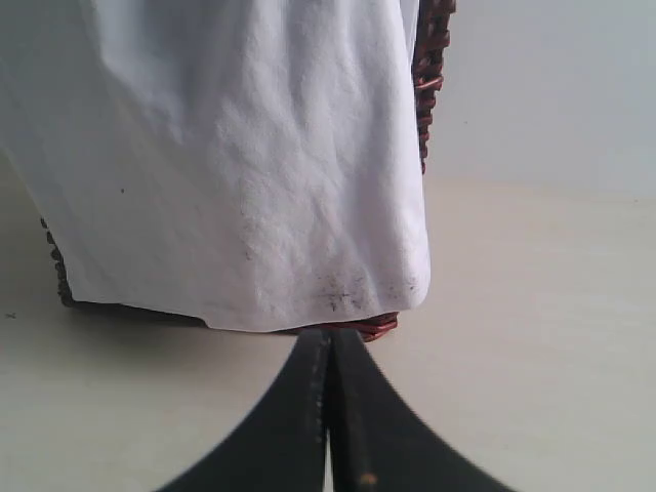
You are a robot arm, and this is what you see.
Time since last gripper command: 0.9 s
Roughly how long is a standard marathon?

About 42.2 kilometres

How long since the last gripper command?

0.9 s

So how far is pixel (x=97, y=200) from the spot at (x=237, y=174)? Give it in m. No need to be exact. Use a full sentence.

The real-world distance between pixel (x=97, y=200) and the spot at (x=237, y=174) is approximately 0.12m.

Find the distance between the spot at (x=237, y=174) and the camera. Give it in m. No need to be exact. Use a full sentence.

Along the camera's viewing axis, the spot at (x=237, y=174) is 0.27m out.

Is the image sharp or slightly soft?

Slightly soft

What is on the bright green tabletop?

The surface is beige, not green; a draped basket-like object is on it.

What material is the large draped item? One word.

Fabric

